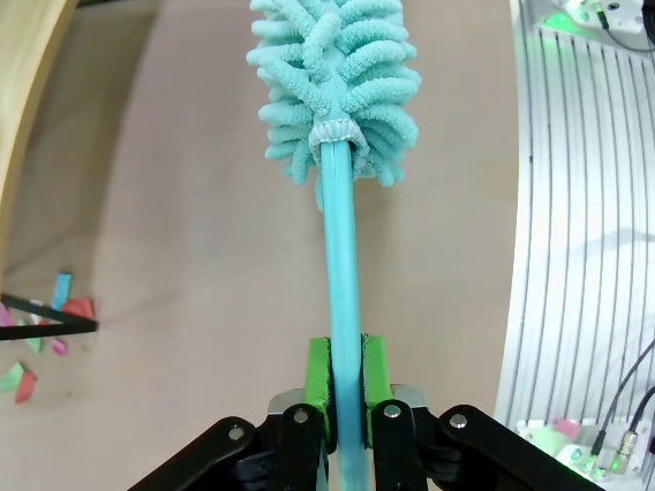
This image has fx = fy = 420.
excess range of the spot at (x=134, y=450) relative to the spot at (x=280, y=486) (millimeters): 279
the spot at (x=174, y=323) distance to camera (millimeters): 375
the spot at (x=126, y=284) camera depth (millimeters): 381
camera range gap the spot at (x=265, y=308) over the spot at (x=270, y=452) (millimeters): 274
